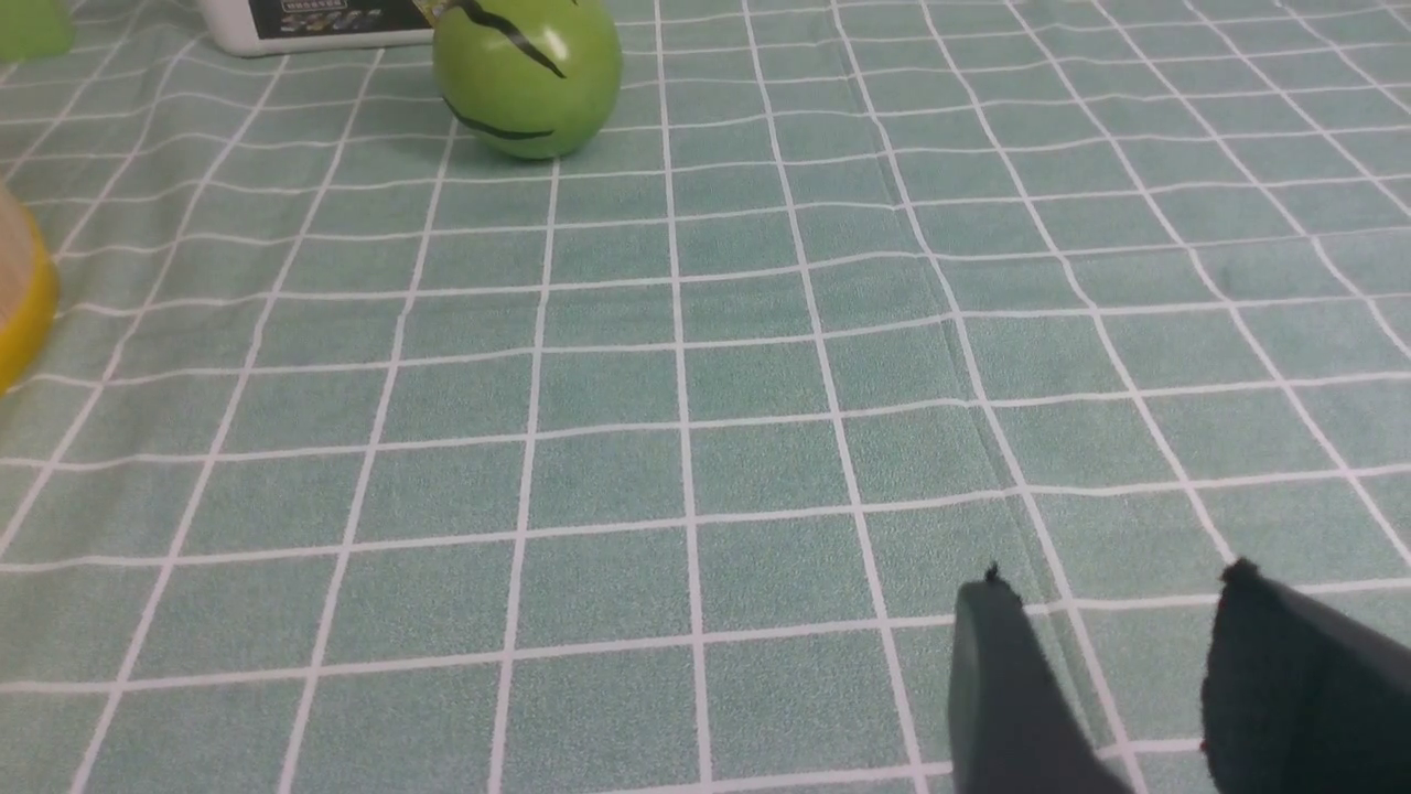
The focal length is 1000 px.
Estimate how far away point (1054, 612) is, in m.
0.26
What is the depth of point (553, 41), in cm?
39.1
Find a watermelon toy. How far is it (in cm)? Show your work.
Position in the image: (526, 53)
Edges: (435, 79), (620, 79)
Size in pixels = 620 - 435 = 185 px
True size ~ 7.4 cm
Depth = focal length * true size / size in pixels = 1000 * 7.4 / 185 = 40.0 cm
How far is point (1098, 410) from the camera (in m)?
0.31
